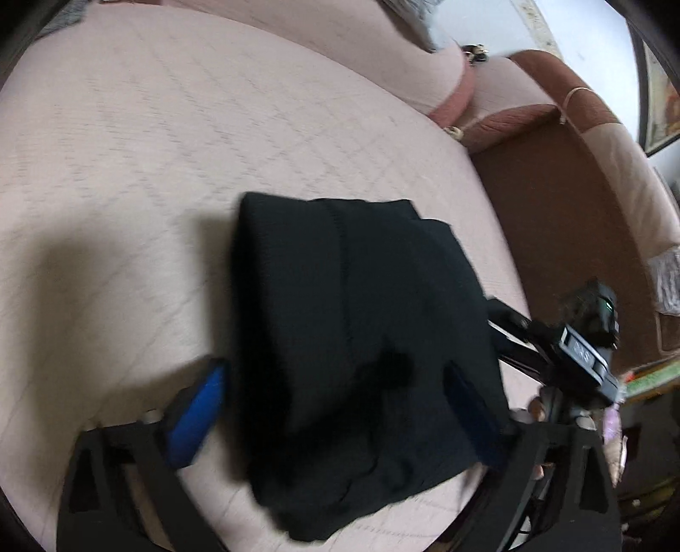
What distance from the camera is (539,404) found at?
0.184 m

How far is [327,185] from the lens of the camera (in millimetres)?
194

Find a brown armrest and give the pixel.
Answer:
(553, 128)

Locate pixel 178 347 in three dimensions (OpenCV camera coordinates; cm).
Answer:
(-7.1, 2.7, 9.8)

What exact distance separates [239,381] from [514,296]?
1.622 ft

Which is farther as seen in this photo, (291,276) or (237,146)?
(237,146)

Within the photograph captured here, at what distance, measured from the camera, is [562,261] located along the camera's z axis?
464 mm

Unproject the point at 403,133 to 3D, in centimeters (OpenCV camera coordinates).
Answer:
(9.9, -22.8, 33.8)

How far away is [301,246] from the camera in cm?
10.1

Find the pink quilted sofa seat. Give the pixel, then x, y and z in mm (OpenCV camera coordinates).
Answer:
(149, 170), at (-107, -65, 110)

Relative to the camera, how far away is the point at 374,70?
15.36 inches

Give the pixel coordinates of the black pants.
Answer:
(353,340)

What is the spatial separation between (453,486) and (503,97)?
0.849 m

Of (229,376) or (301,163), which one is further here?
(301,163)

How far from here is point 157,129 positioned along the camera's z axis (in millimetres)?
116

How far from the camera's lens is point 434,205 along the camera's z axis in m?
0.303

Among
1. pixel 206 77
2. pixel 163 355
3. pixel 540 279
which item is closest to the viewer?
pixel 163 355

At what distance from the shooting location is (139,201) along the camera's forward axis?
0.103 metres

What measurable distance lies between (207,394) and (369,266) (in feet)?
0.289

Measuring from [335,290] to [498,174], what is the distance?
754 millimetres
